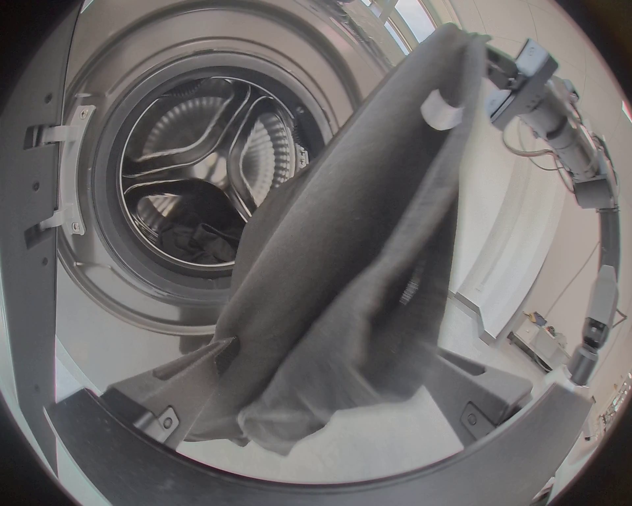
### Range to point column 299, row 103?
17.0 centimetres

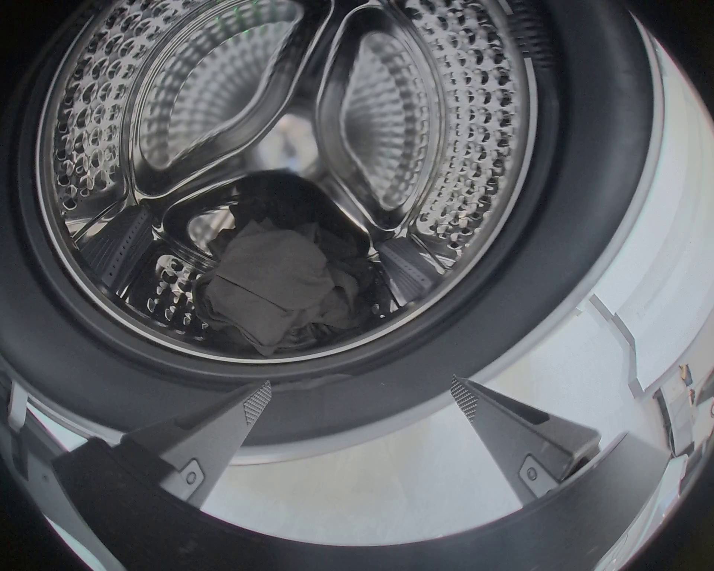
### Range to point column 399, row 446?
35.0 centimetres

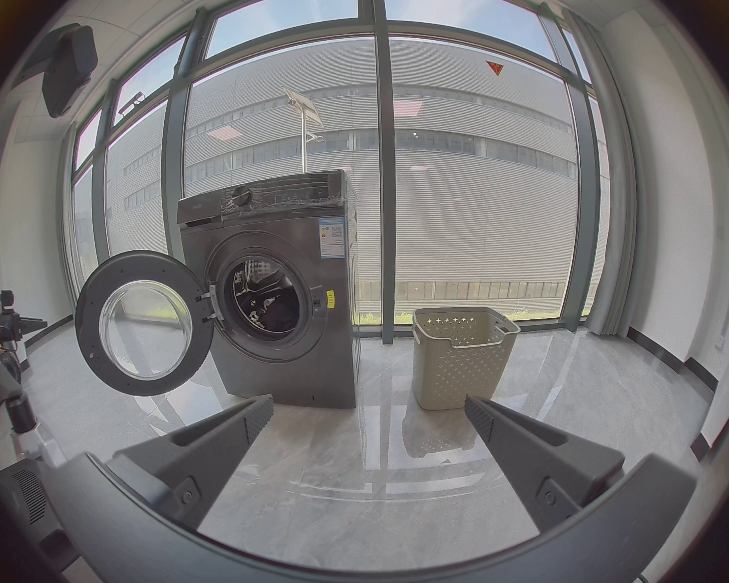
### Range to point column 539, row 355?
95.6 centimetres

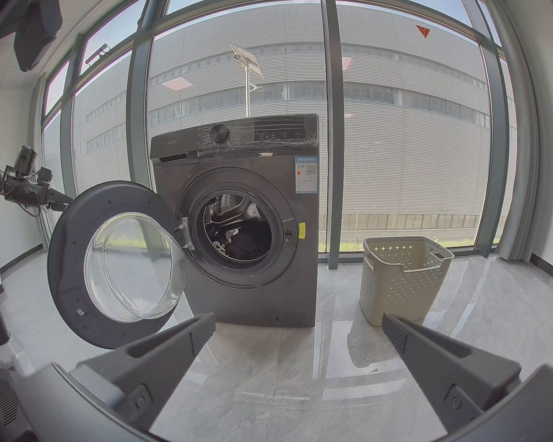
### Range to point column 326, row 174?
107.4 centimetres

